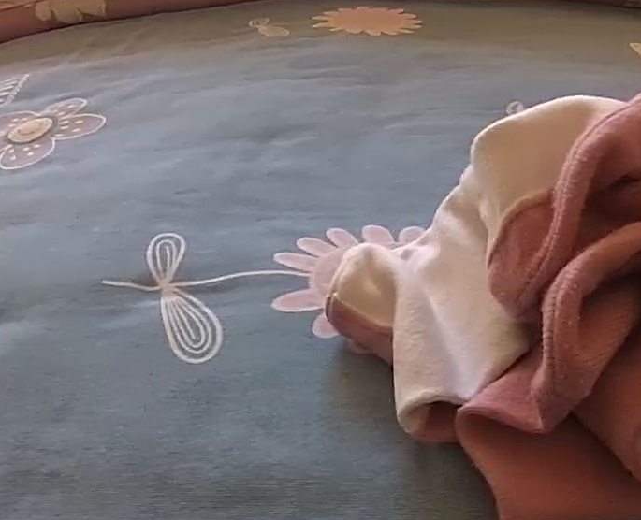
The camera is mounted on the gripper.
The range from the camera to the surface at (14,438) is 0.357 m.
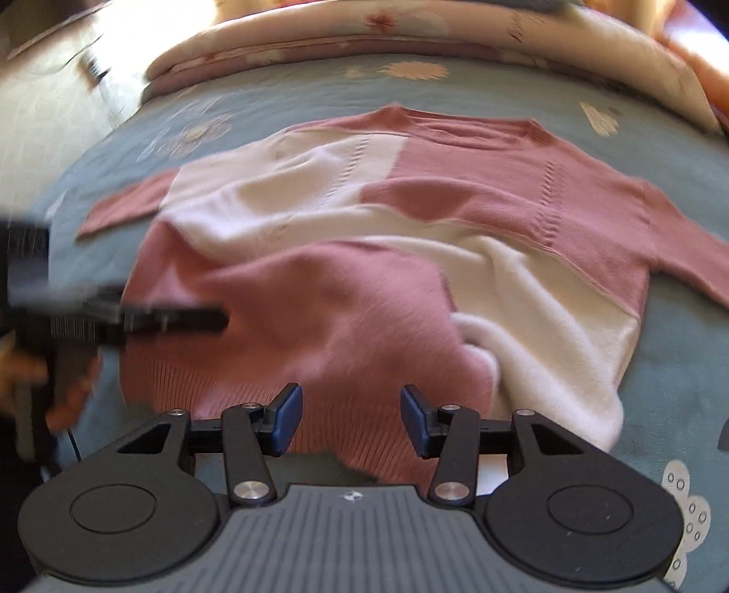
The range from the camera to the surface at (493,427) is 0.086 m.
